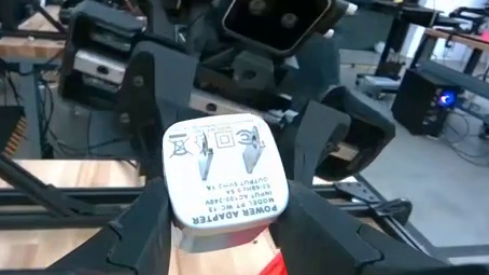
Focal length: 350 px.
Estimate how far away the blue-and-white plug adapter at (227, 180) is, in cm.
9.8
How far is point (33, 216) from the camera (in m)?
0.504
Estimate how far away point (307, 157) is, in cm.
17.8
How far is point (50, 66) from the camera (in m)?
1.399
